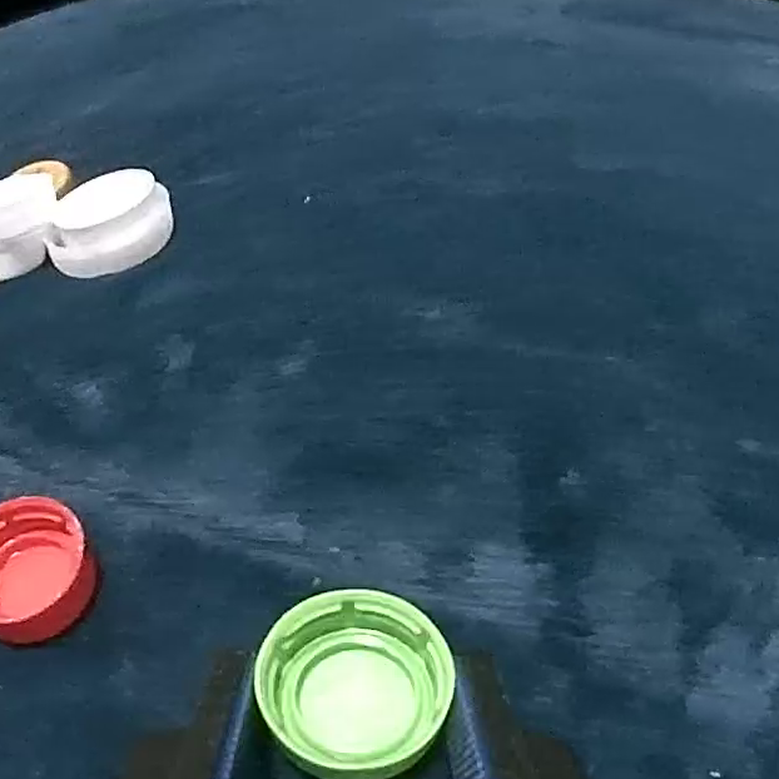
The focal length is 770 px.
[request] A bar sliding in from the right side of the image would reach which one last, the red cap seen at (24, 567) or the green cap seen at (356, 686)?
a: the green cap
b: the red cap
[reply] b
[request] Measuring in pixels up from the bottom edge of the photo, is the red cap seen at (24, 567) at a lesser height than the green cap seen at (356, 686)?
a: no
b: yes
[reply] a
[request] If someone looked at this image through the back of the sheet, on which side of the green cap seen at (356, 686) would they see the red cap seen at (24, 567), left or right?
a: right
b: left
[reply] a
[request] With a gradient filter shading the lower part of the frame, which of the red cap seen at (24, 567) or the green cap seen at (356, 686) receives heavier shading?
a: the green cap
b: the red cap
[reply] a
